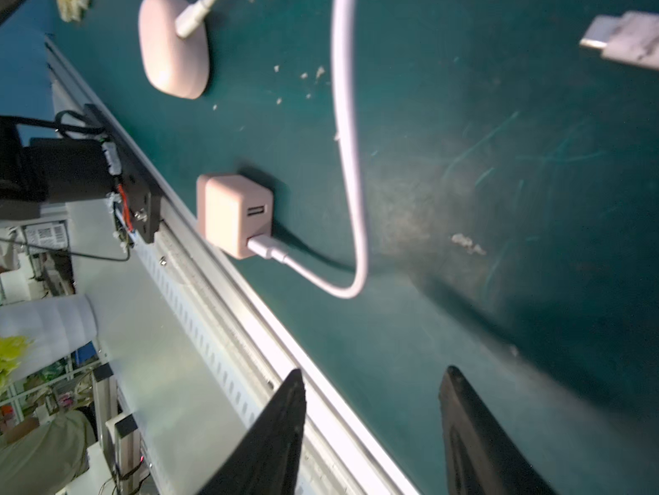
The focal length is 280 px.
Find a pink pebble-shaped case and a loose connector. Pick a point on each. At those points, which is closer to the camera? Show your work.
Pink pebble-shaped case: pixel (172, 43), depth ≈ 17.7 cm
Loose connector: pixel (645, 41), depth ≈ 7.8 cm
Depths: 7.8 < 17.7
Closer: loose connector
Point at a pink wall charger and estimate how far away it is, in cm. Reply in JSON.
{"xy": [234, 213], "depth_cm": 16.9}
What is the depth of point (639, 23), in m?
0.078
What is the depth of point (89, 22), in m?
0.325
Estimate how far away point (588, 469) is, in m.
0.105
